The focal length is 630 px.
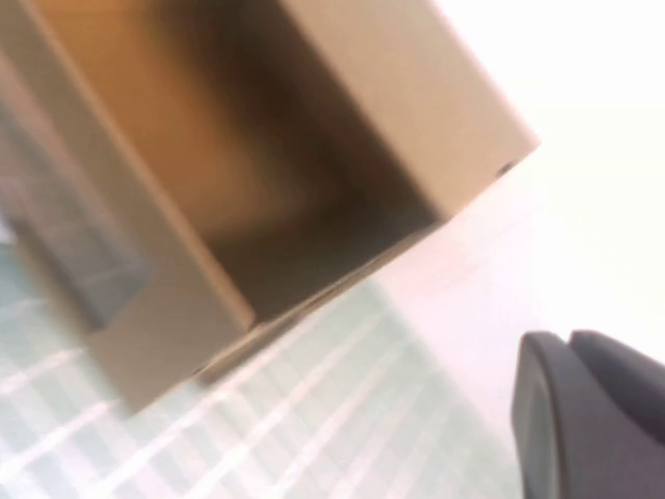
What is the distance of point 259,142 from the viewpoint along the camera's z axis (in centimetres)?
57.1

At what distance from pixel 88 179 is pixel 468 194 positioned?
0.254 m

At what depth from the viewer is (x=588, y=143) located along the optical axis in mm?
647

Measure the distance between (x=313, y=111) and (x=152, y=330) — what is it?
0.330 m

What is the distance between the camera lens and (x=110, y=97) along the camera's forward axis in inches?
20.31

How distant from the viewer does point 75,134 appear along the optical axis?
0.305 metres

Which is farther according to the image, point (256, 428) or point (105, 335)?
point (256, 428)

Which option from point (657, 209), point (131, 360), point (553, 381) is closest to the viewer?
point (553, 381)

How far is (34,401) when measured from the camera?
443mm

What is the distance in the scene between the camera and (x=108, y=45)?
532 millimetres

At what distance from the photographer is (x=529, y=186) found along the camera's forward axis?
68.8 cm

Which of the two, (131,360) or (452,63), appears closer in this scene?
(131,360)

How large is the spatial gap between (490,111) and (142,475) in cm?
40.2

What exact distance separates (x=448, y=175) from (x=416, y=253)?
346 mm

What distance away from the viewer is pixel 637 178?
0.637 meters

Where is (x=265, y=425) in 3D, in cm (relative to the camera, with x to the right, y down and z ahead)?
(-5.3, 15.2, 56.5)

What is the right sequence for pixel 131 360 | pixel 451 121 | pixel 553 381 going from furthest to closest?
pixel 451 121, pixel 131 360, pixel 553 381

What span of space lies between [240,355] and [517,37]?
42.0cm

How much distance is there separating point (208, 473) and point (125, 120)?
292 millimetres

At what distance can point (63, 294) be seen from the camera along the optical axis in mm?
351

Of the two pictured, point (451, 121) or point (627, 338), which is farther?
point (627, 338)

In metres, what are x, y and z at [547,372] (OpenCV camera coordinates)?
(0.031, 0.016, 0.087)

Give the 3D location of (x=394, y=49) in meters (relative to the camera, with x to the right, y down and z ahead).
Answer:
(0.052, -0.154, 0.470)
